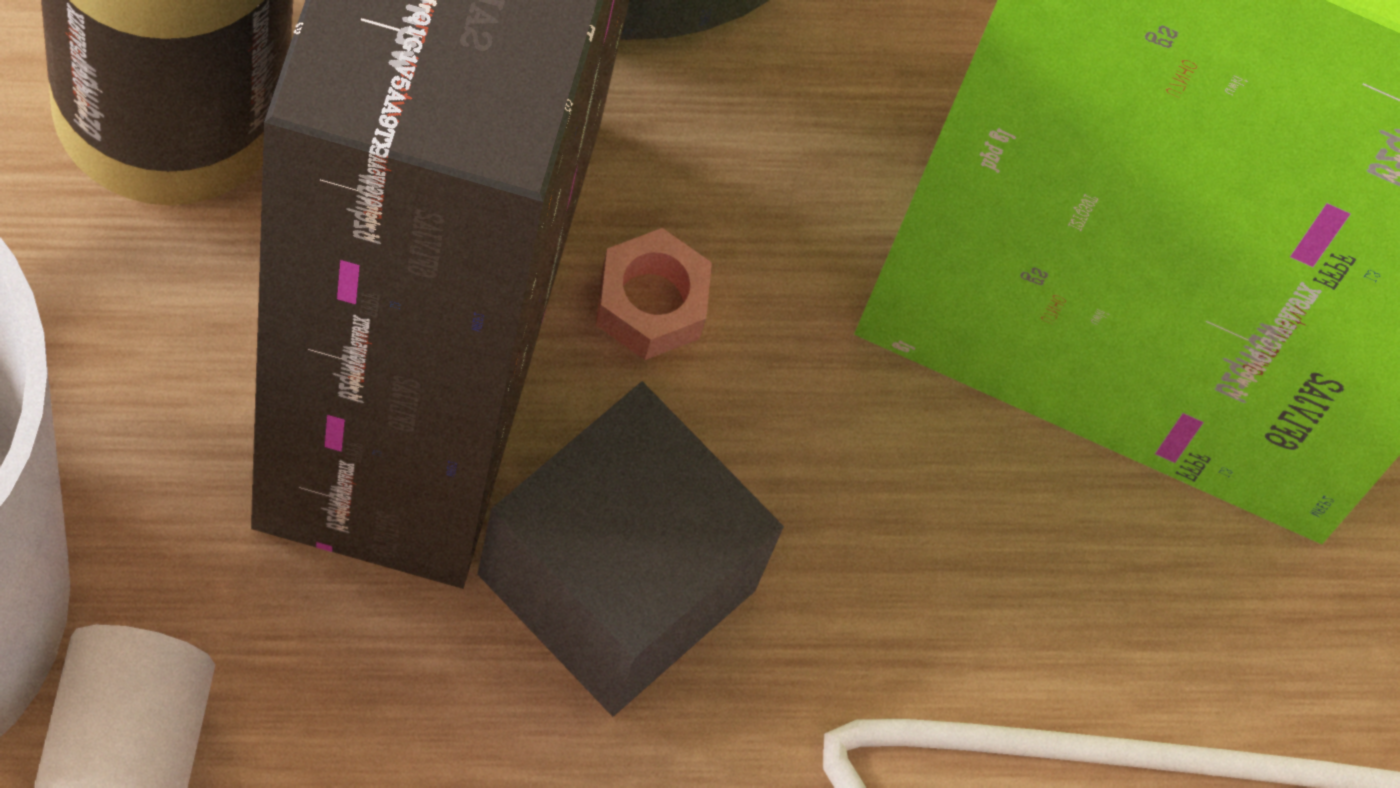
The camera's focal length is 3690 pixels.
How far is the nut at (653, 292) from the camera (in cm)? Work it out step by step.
True size ~ 2.4 cm
Edges: (647, 358), (660, 229)
Size in the image = sqrt((660 - 647)**2 + (358 - 229)**2) = 130 px
Depth = focal length * true size / size in the image = 3690 * 2.4 / 130 = 68.1 cm
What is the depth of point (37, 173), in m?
0.674
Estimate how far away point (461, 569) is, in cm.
64.5
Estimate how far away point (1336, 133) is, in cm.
55.1
